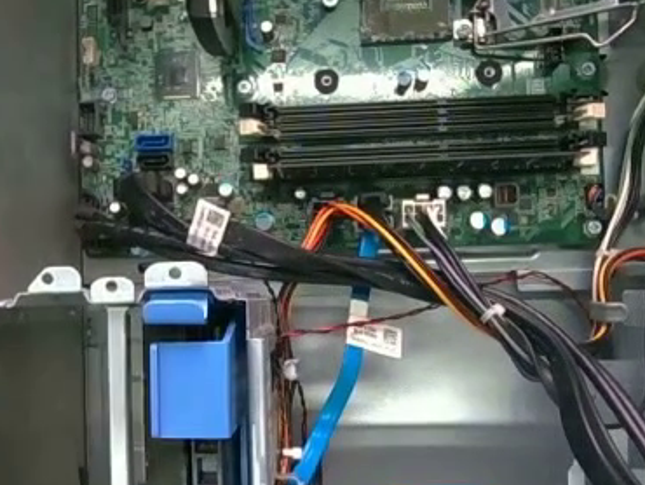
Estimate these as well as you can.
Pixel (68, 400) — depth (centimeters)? I'd say 31 centimeters.
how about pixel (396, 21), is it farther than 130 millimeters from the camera yes
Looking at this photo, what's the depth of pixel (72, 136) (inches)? The depth is 12 inches.
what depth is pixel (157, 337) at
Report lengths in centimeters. Somewhere near 19 centimeters.
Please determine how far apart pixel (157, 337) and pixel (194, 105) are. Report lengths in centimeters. I get 17 centimeters.
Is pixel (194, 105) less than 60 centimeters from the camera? yes
